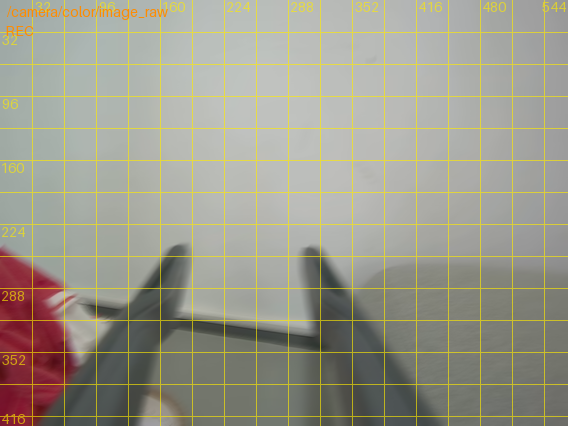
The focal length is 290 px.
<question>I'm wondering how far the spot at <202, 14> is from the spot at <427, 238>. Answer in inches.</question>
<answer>roughly 21.0 inches</answer>
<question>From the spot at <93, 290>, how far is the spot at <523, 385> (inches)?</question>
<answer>roughly 31.7 inches</answer>
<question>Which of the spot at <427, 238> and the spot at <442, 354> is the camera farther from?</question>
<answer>the spot at <427, 238></answer>
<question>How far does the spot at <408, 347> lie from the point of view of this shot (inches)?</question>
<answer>roughly 12.0 inches</answer>
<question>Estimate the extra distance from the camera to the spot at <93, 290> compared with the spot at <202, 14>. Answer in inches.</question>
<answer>roughly 8.9 inches</answer>
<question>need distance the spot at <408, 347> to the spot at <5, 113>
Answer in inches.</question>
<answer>roughly 30.7 inches</answer>
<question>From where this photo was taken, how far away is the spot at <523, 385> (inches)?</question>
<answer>roughly 9.4 inches</answer>
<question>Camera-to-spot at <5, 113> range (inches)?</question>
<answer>roughly 19.6 inches</answer>
